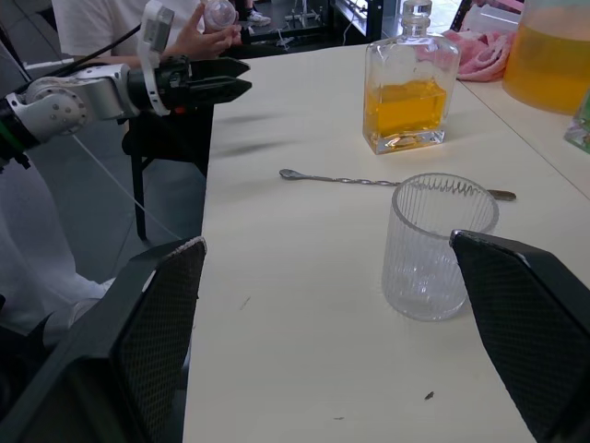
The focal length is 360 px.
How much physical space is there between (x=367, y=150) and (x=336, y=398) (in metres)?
0.301

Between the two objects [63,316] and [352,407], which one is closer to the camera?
[352,407]

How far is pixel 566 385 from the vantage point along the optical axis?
63 mm

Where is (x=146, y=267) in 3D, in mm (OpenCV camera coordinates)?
(-30, 10, 71)

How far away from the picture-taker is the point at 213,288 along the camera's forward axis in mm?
314

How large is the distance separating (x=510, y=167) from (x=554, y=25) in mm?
205

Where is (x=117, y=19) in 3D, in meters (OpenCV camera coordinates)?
(-0.480, -0.532, 0.962)

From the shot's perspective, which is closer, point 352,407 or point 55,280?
point 352,407

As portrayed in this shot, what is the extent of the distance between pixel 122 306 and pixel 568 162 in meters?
0.491

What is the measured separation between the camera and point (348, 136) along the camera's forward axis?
481mm

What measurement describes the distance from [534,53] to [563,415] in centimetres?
55.8

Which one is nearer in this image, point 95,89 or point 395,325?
point 395,325

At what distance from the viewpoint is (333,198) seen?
0.389m

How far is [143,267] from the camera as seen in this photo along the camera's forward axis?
0.072 meters

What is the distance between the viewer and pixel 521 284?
0.242 feet

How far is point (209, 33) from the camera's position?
2.566 feet

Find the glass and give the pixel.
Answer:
[434, 244]

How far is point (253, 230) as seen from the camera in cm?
36.2
